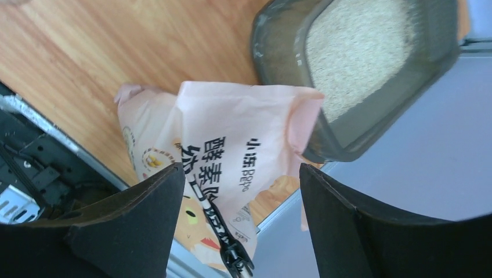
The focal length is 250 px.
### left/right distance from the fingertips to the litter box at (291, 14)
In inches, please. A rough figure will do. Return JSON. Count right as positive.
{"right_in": 2}

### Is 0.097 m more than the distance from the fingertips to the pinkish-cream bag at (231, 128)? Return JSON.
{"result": true}

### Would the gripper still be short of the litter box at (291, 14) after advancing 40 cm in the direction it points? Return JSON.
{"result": false}

